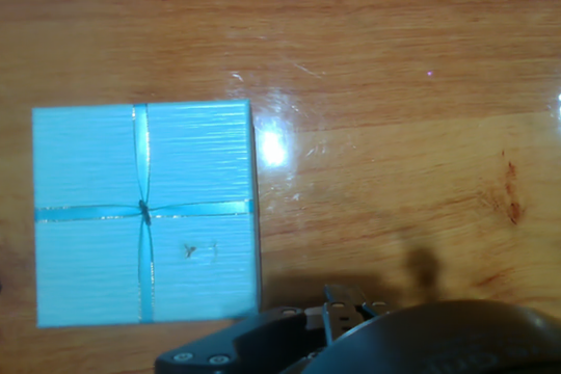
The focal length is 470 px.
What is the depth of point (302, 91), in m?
0.400
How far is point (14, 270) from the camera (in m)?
0.398
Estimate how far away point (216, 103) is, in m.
0.323
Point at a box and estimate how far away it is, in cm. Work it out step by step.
Position in the image: (147, 233)
Opposite edges: (36, 217), (256, 209)
Span in the image = √((256 - 36)² + (217 - 209)²) = 220 px
Physical span ≈ 15.1 cm
Depth = focal length · physical span / span in the image = 470 · 15.1 / 220 = 32.3 cm
